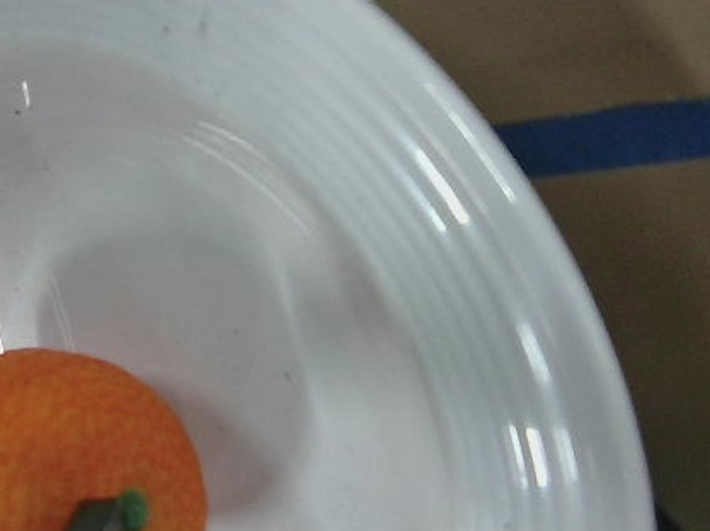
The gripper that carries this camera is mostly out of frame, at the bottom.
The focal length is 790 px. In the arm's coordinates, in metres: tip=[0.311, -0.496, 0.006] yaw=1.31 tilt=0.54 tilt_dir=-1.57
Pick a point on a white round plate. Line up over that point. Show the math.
White round plate: at (82, 114)
Spot straight below the gripper: (358, 513)
Error right in the image ≈ -0.056 m
Error up in the image ≈ 0.080 m
Image right, in the arm's axes = (cos(yaw), sin(yaw)) = (cos(1.31), sin(1.31)) = (0.258, 0.966)
Image up, in the arm's axes = (-sin(yaw), cos(yaw)) = (-0.966, 0.258)
Move = error right × image right + error up × image up = -0.056 × (0.258, 0.966) + 0.080 × (-0.966, 0.258) = (-0.092, -0.033) m
Goal = tip + move = (0.311, -0.496) + (-0.092, -0.033) = (0.219, -0.529) m
Length of the move = √((-0.092)² + (-0.033)²) = 0.098 m
Already lined up (within 0.02 m)? 0.098 ≥ 0.02, so no
